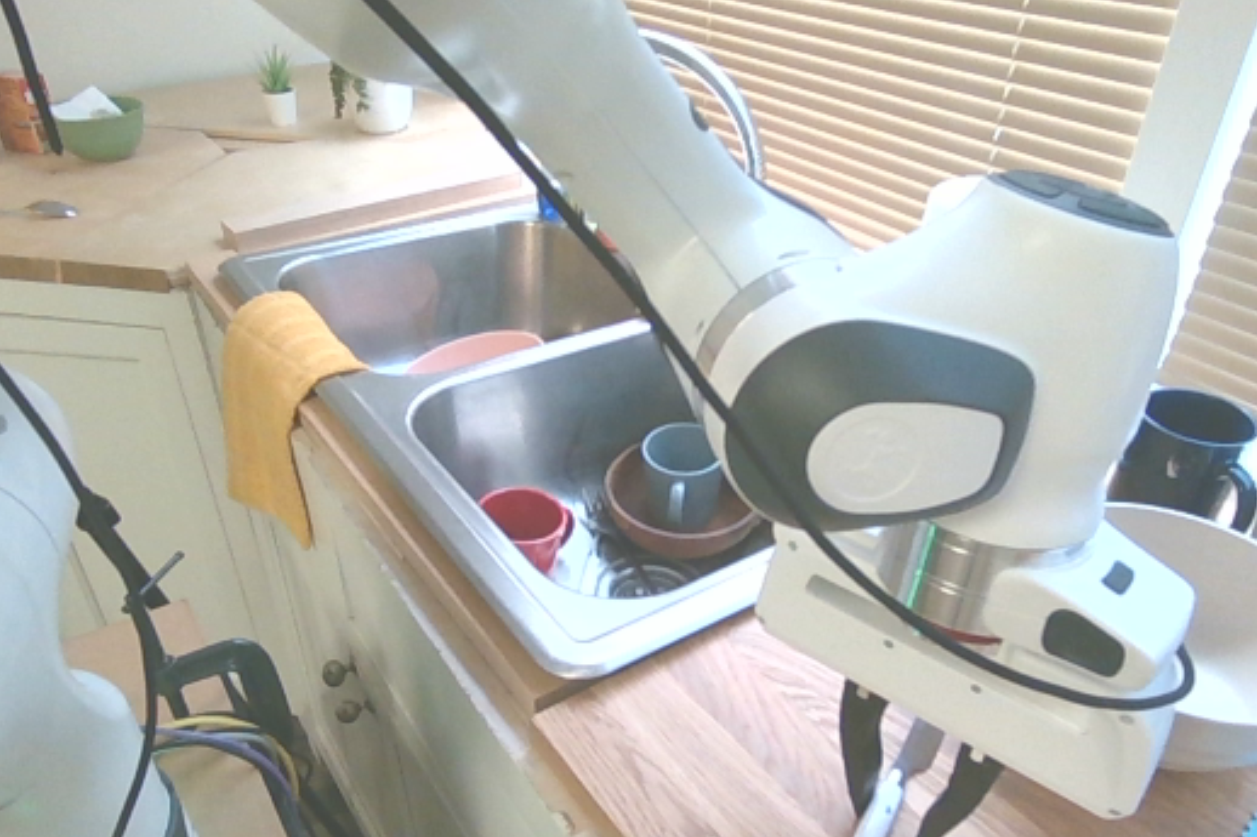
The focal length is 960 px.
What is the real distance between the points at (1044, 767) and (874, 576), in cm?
11.1
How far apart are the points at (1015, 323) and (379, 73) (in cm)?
22.2
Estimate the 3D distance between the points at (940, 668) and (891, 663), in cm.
2.5
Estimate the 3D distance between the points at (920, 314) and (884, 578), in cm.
14.2
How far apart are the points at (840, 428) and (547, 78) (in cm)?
16.5
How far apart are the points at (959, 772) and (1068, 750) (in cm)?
6.6
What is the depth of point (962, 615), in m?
0.401
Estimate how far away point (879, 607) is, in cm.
46.2
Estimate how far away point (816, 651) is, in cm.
49.7
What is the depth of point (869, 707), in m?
0.496
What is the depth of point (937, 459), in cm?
33.2
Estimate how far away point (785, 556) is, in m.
0.488
